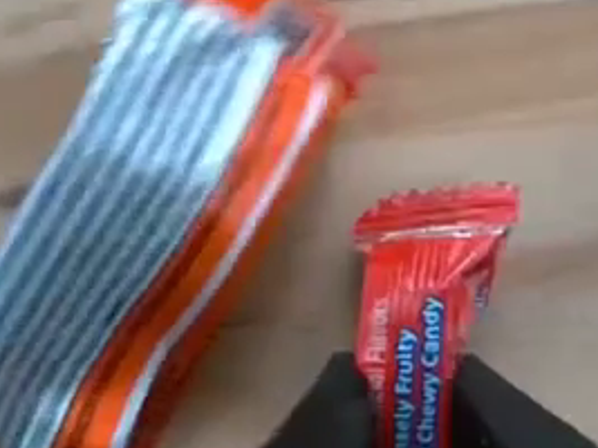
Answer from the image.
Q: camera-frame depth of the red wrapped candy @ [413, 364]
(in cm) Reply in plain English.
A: The camera is separated from the red wrapped candy @ [413, 364] by 9.4 centimetres.
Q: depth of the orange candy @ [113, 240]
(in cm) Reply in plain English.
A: The camera is separated from the orange candy @ [113, 240] by 9.7 centimetres.
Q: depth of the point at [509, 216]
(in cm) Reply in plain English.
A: The camera is separated from the point at [509, 216] by 10.1 centimetres.
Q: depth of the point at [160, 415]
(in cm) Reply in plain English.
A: The camera is separated from the point at [160, 415] by 10.6 centimetres.
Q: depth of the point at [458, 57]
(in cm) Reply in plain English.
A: The camera is separated from the point at [458, 57] by 11.9 centimetres.
